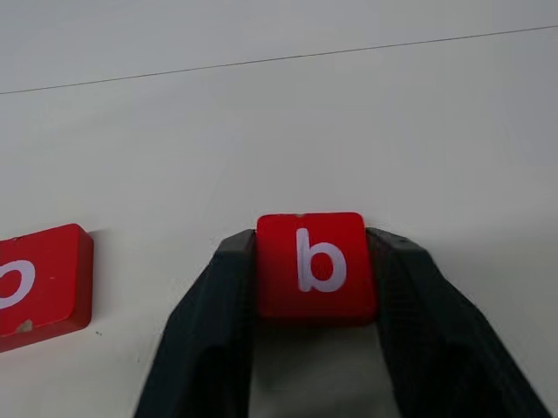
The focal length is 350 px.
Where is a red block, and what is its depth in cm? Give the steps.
Location: (47, 265)
Edges: (46, 231), (46, 338)
Size in the image = 338 − 231 = 107 px
Physical size ≈ 3.3 cm
Depth = focal length × physical size ÷ size in the image = 350 × 3.3 ÷ 107 = 10.8 cm
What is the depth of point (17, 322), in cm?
9.5
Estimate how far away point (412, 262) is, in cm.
7.2
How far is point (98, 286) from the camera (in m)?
0.113
